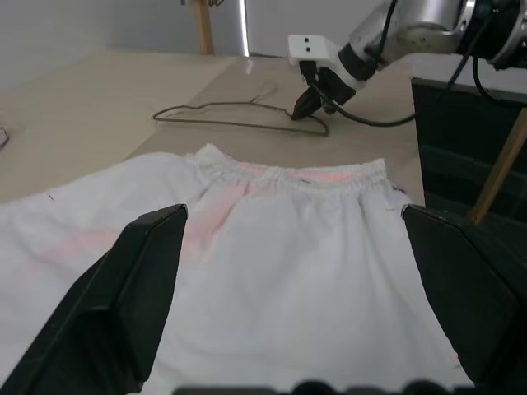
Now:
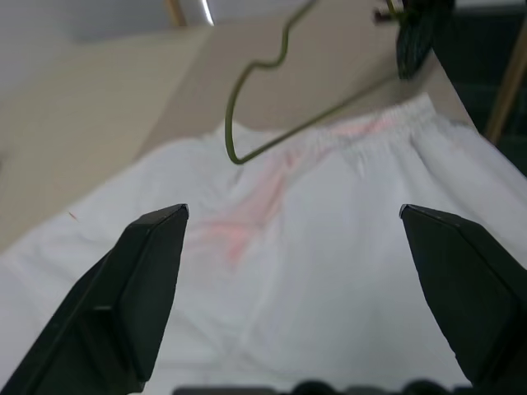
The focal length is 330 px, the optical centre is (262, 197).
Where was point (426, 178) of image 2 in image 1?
[354, 231]
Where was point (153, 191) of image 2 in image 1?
[125, 192]
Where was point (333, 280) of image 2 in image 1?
[241, 300]
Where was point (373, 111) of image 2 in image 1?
[338, 164]
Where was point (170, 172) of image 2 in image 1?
[145, 179]
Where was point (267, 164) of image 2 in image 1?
[228, 190]
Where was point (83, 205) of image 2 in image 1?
[63, 191]
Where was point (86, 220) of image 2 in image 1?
[61, 204]
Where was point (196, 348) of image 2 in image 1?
hidden
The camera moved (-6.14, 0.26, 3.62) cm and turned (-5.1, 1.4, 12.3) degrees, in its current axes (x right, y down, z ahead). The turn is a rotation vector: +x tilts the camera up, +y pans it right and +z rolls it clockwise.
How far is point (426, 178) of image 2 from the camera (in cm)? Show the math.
Same point in image 1: (354, 231)
Lens distortion: small
With the camera's turn undone = (354, 231) rotated by (5.1, -1.4, -12.3) degrees = (347, 182)
Parallax in x = 347 - 426 = -79 px
Pixels from centre = 347 - 262 = 85 px
Depth = (focal length · move right - pixels from centre · move ahead) / parallax = (330 · (-6.14) - 85 · 3.62) / (-79) = (-2026.2 - 307.7) / (-79) = -2333.9 / (-79) = 29.5 cm
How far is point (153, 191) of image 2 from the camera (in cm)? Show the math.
Same point in image 1: (125, 192)
Lens distortion: small
With the camera's turn undone = (125, 192) rotated by (5.1, -1.4, -12.3) degrees = (114, 193)
Parallax in x = 114 - 153 = -39 px
Pixels from centre = 114 - 262 = -148 px
Depth = (focal length · move right - pixels from centre · move ahead) / parallax = (330 · (-6.14) - (-148) · 3.62) / (-39) = (-2026.2 - (-535.76)) / (-39) = -1490.44 / (-39) = 38.2 cm
